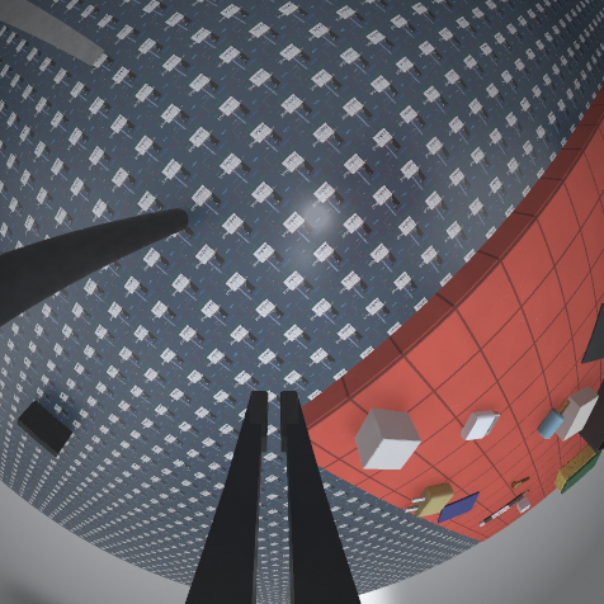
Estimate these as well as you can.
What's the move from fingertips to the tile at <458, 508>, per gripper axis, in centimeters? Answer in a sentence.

Relative to the jaws and in their own frame, the tile at <458, 508> is 25.6 cm right, 26.4 cm down and 3.5 cm forward.

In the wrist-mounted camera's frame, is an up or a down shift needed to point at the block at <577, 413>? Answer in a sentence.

In the gripper's camera frame, the direction toward the block at <577, 413> is down.

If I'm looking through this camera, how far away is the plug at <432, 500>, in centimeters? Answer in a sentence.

In this image, the depth of the plug at <432, 500> is roughly 23.5 cm.

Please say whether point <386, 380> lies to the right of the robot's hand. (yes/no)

yes

